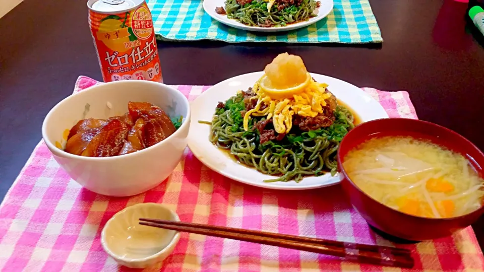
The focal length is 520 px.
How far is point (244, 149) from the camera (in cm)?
52.8
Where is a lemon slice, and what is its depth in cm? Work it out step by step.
Position in the image: (282, 91)
Edges: (261, 88), (308, 83)
Apparent size = √((308 − 261)² + (88 − 83)²) = 47 px
Actual size ≈ 4.9 cm
Distance = focal length × actual size / apparent size = 520 × 4.9 / 47 = 54.2 cm
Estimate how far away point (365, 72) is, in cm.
68.2
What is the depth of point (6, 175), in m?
0.500
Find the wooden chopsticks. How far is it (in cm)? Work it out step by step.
Position in the image: (297, 242)
Edges: (139, 220), (412, 260)
Apparent size = √((412 − 139)² + (260 − 220)²) = 276 px
Actual size ≈ 21.8 cm
Distance = focal length × actual size / apparent size = 520 × 21.8 / 276 = 41.1 cm
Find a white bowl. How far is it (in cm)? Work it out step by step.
Position in the image: (126, 164)
Edges: (45, 140), (187, 133)
Apparent size = √((187 − 45)² + (140 − 133)²) = 142 px
Actual size ≈ 12.5 cm
Distance = focal length × actual size / apparent size = 520 × 12.5 / 142 = 45.8 cm
